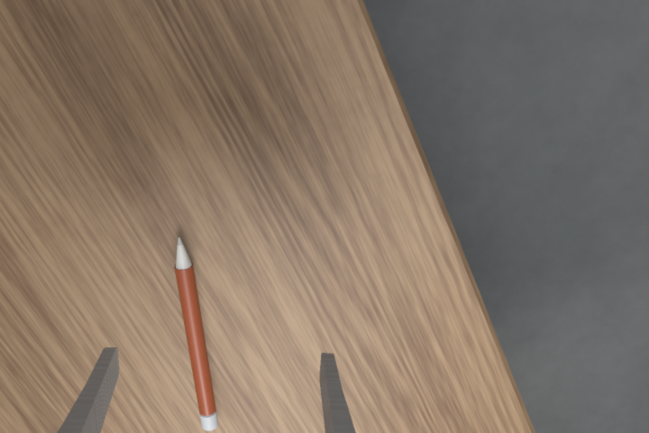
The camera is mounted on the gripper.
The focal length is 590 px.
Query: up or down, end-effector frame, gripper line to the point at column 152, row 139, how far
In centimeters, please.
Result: Up 4.3 cm
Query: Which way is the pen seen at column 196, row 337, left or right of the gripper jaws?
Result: Left
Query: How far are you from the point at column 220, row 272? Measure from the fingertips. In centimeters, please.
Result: Around 7.2 cm
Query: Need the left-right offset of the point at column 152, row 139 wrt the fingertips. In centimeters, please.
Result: Left 2.8 cm
